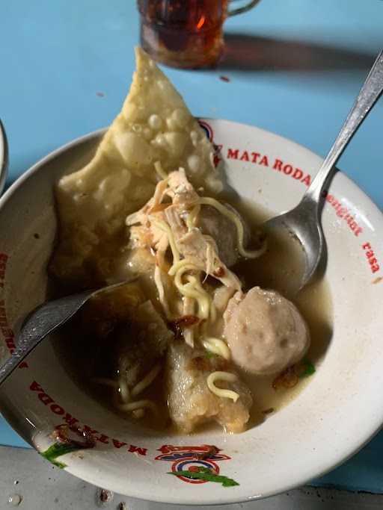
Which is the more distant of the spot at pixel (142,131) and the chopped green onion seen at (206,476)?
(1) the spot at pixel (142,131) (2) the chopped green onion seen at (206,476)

1

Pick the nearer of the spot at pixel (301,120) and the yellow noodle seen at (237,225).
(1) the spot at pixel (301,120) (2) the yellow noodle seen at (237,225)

2

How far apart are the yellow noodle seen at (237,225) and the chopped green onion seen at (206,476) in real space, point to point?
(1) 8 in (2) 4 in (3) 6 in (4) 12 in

3

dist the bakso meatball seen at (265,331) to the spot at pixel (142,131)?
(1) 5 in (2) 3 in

1

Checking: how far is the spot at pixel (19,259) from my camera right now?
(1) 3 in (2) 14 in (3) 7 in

2

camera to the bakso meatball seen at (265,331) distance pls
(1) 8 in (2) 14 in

2

